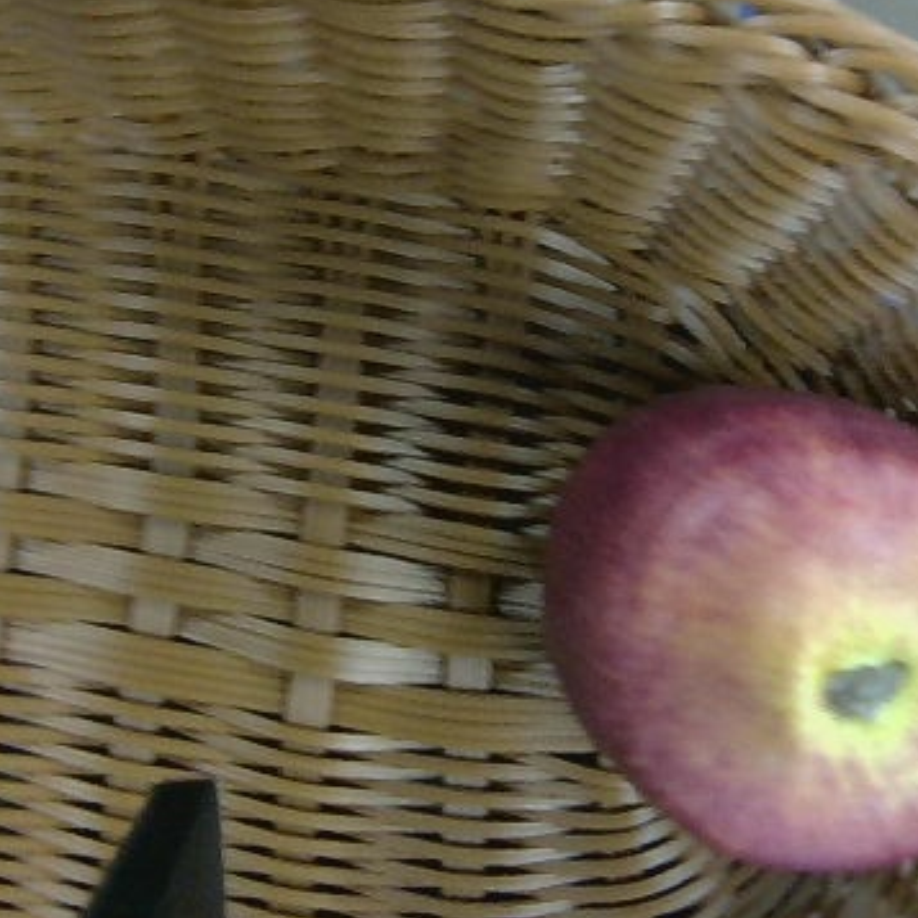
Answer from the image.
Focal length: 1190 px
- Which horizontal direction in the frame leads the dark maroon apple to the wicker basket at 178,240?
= left
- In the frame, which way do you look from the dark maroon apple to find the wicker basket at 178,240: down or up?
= up
